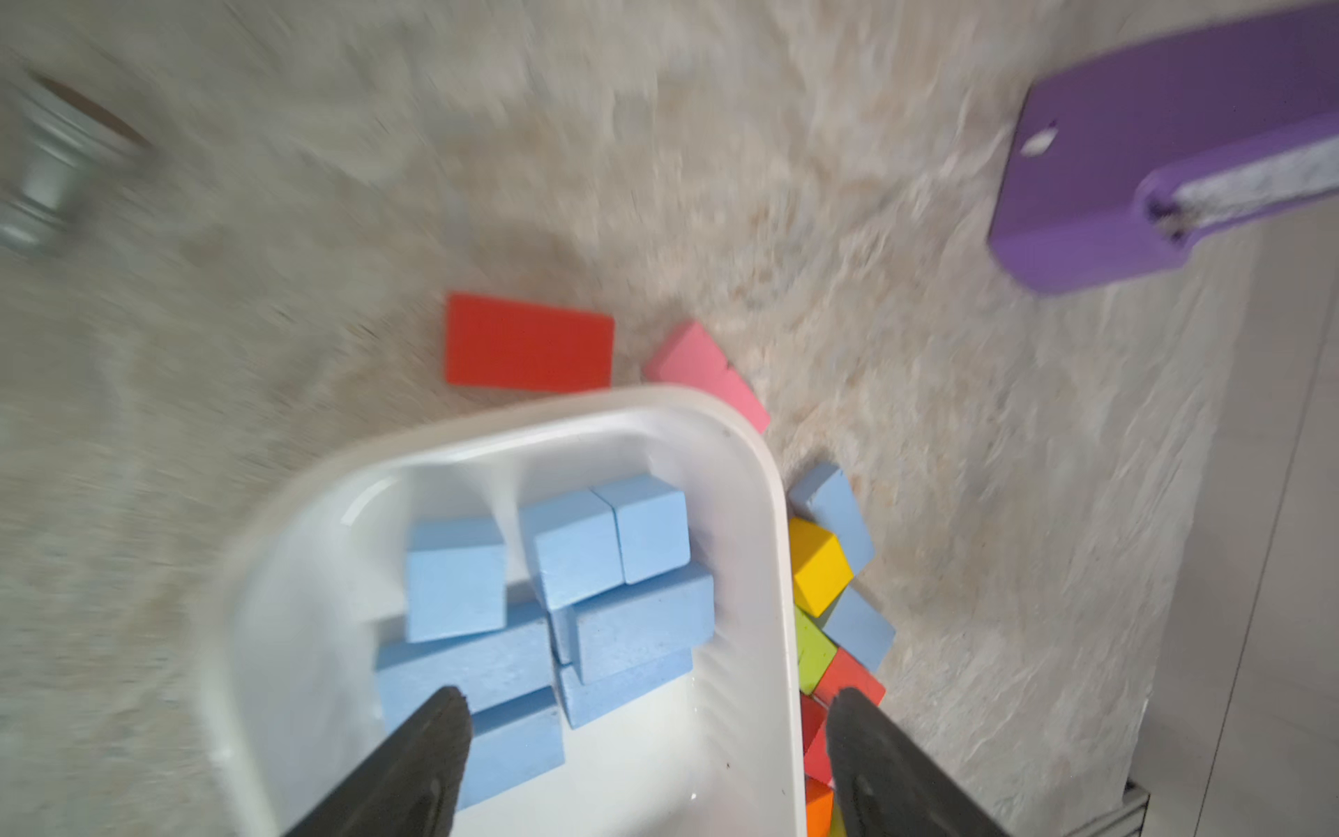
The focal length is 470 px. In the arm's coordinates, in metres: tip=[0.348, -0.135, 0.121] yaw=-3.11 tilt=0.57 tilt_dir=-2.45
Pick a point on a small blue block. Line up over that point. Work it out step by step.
Small blue block: pixel (569, 533)
Going straight down, the gripper lands at: (552, 570)
Offset right in the image ≈ 0.006 m
Offset up in the image ≈ 0.012 m
Image right, in the arm's axes = (cos(yaw), sin(yaw)) = (cos(-3.11), sin(-3.11)) = (-1.000, -0.032)
Image up, in the arm's axes = (-sin(yaw), cos(yaw)) = (0.032, -1.000)
Move = offset right · image right + offset up · image up = 0.006 · (-1.000, -0.032) + 0.012 · (0.032, -1.000) = (-0.006, -0.012) m
New position = tip + move = (0.348, -0.135) + (-0.006, -0.012) = (0.342, -0.147) m
Length of the move = √((-0.006)² + (-0.012)²) = 0.013 m
Lined up before moving (within 0.02 m)? 0.013 < 0.02, so yes
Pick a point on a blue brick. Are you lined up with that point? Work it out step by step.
Blue brick: pixel (820, 495)
Going straight down, the gripper lands at: (552, 570)
Offset right in the image ≈ 0.139 m
Offset up in the image ≈ 0.006 m
Image right, in the arm's axes = (cos(yaw), sin(yaw)) = (cos(-3.11), sin(-3.11)) = (-1.000, -0.032)
Image up, in the arm's axes = (-sin(yaw), cos(yaw)) = (0.032, -1.000)
Move = offset right · image right + offset up · image up = 0.139 · (-1.000, -0.032) + 0.006 · (0.032, -1.000) = (-0.139, -0.010) m
New position = tip + move = (0.348, -0.135) + (-0.139, -0.010) = (0.209, -0.145) m
Length of the move = √((-0.139)² + (-0.010)²) = 0.139 m
Lined up (within 0.02 m)? 0.139 ≥ 0.02, so no
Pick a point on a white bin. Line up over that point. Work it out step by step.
White bin: pixel (685, 762)
Going straight down, the gripper lands at: (552, 570)
Offset right in the image ≈ 0.074 m
Offset up in the image ≈ -0.122 m
Image right, in the arm's axes = (cos(yaw), sin(yaw)) = (cos(-3.11), sin(-3.11)) = (-1.000, -0.032)
Image up, in the arm's axes = (-sin(yaw), cos(yaw)) = (0.032, -1.000)
Move = offset right · image right + offset up · image up = 0.074 · (-1.000, -0.032) + (-0.122) · (0.032, -1.000) = (-0.078, 0.120) m
New position = tip + move = (0.348, -0.135) + (-0.078, 0.120) = (0.270, -0.015) m
Length of the move = √((-0.078)² + 0.120²) = 0.143 m
Lined up before moving (within 0.02 m)? 0.143 ≥ 0.02, so no
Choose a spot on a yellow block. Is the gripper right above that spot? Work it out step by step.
Yellow block: pixel (820, 570)
Going straight down, the gripper lands at: (552, 570)
Offset right in the image ≈ 0.131 m
Offset up in the image ≈ -0.026 m
Image right, in the arm's axes = (cos(yaw), sin(yaw)) = (cos(-3.11), sin(-3.11)) = (-1.000, -0.032)
Image up, in the arm's axes = (-sin(yaw), cos(yaw)) = (0.032, -1.000)
Move = offset right · image right + offset up · image up = 0.131 · (-1.000, -0.032) + (-0.026) · (0.032, -1.000) = (-0.132, 0.022) m
New position = tip + move = (0.348, -0.135) + (-0.132, 0.022) = (0.216, -0.113) m
Length of the move = √((-0.132)² + 0.022²) = 0.134 m
Lined up (within 0.02 m)? 0.134 ≥ 0.02, so no
